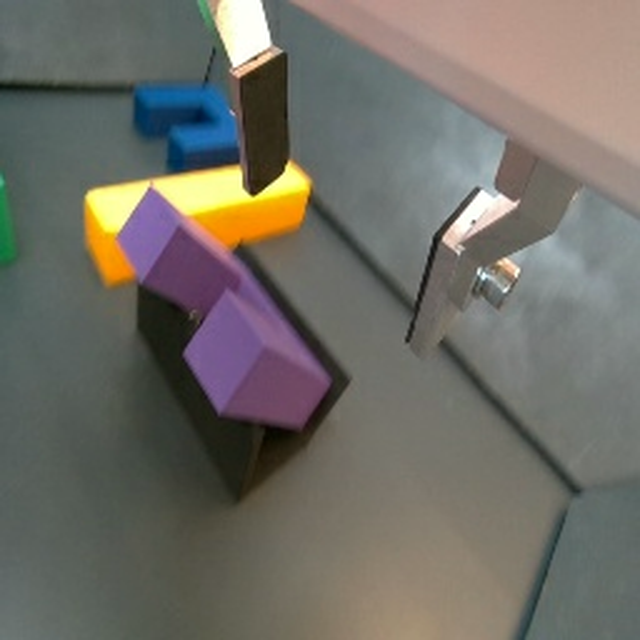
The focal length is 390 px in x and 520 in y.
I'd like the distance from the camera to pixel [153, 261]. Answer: Around 19.5 cm
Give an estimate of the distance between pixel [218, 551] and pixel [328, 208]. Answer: Around 30.4 cm
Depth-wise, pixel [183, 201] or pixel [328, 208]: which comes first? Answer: Pixel [183, 201]
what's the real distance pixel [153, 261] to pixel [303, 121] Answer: Around 32.6 cm
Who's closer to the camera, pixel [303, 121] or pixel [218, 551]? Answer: Pixel [218, 551]
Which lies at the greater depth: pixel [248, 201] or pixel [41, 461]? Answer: Pixel [248, 201]
